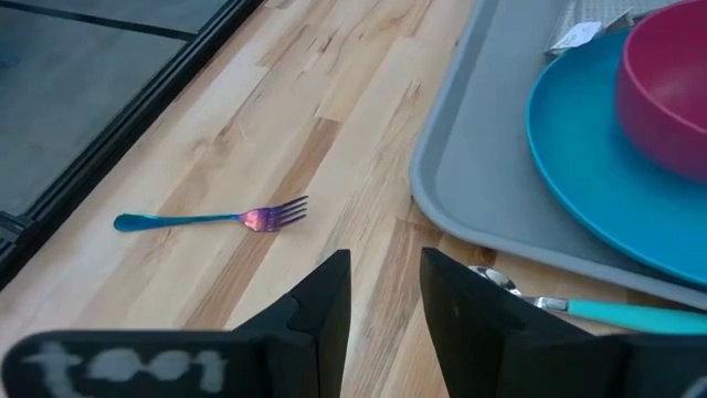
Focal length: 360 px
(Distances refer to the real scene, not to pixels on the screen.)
As the crow flies, the point at (x=346, y=173) to the point at (x=45, y=35) is 127.0 inches.
Of the point at (x=1, y=186) and the point at (x=256, y=136), the more remote from the camera is the point at (x=1, y=186).
From the viewpoint of this photo, the point at (x=541, y=66) is 14.5 inches away.
The point at (x=530, y=64) appears at a camera distance of 14.7 inches.
Of the point at (x=45, y=35) and the point at (x=346, y=173), the lower depth value goes to the point at (x=346, y=173).
Measured point to point, the point at (x=1, y=186) and the point at (x=256, y=136) are 83.7 inches apart.
From the lens, the point at (x=232, y=272) is about 12.1 inches away.
